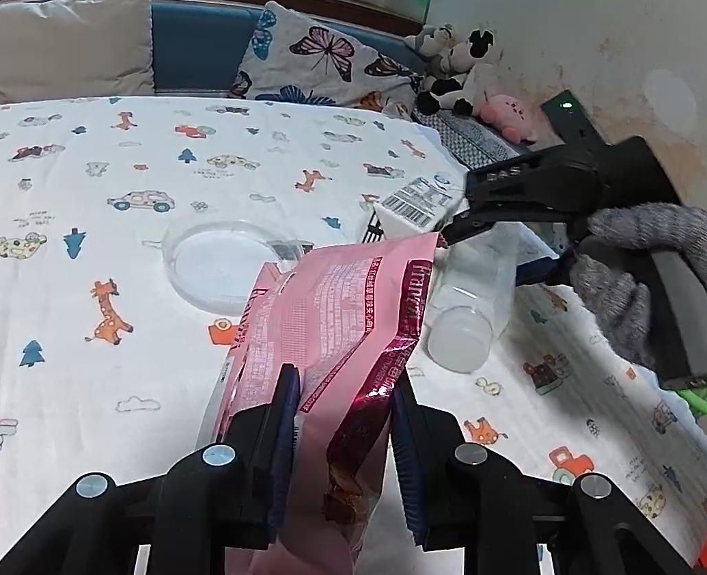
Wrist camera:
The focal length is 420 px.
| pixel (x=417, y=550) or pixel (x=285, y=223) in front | pixel (x=417, y=550) |
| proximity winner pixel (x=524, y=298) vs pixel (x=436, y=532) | pixel (x=436, y=532) |
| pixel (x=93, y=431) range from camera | 16.3 cm |
